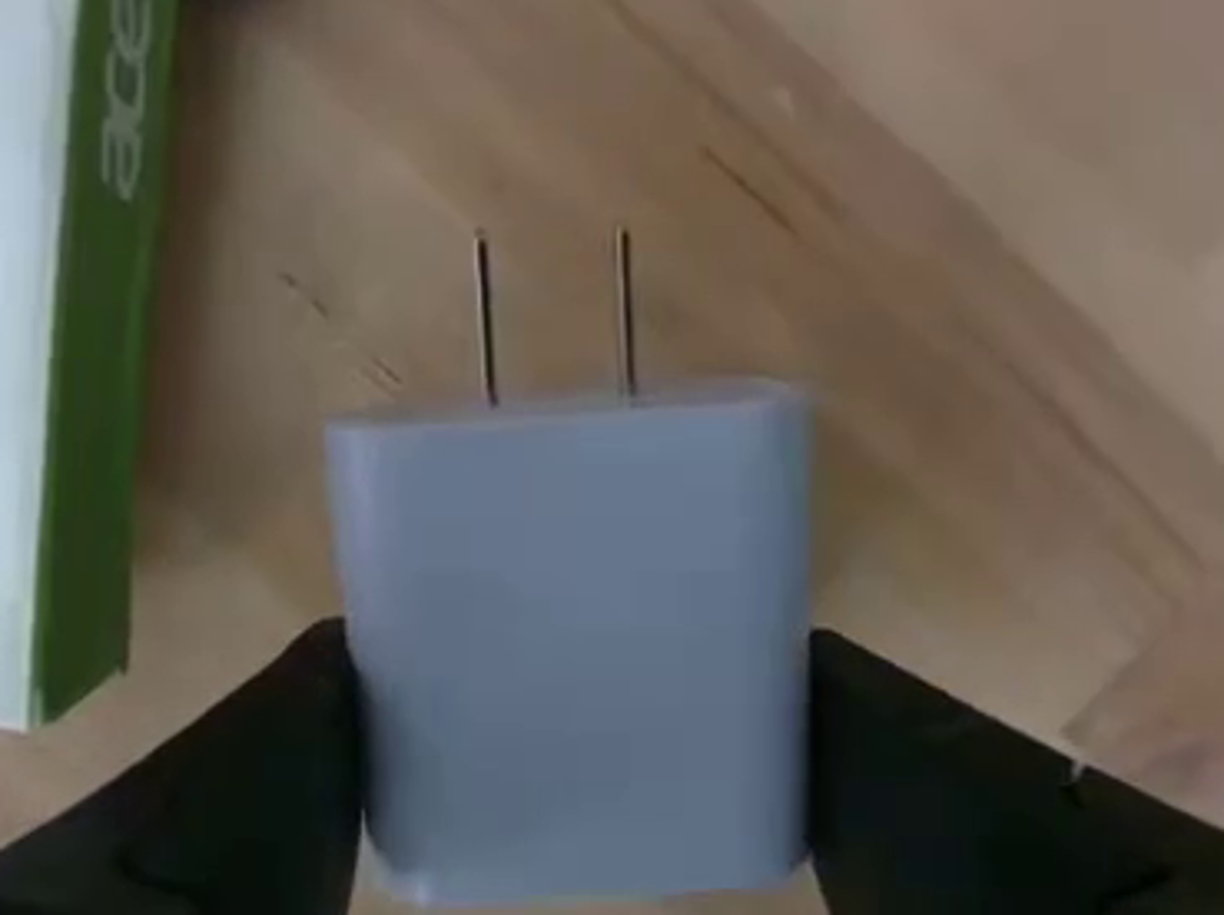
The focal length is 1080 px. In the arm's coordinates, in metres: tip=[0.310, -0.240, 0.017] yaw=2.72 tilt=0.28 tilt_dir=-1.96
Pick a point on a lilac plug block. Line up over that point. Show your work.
Lilac plug block: at (568, 628)
Where the gripper would land: (579, 675)
Offset right in the picture ≈ -0.002 m
Offset up in the picture ≈ 0.008 m
Picture right, in the arm's axes = (cos(yaw), sin(yaw)) = (cos(2.72), sin(2.72)) = (-0.912, 0.409)
Picture up, in the arm's axes = (-sin(yaw), cos(yaw)) = (-0.409, -0.912)
Move = offset right × picture right + offset up × picture up = -0.002 × (-0.912, 0.409) + 0.008 × (-0.409, -0.912) = (-0.001, -0.008) m
New position = tip + move = (0.310, -0.240) + (-0.001, -0.008) = (0.309, -0.248) m
Distance to move = √((-0.001)² + (-0.008)²) = 0.008 m
Lined up to begin with (within 0.02 m)? 0.008 < 0.02, so yes
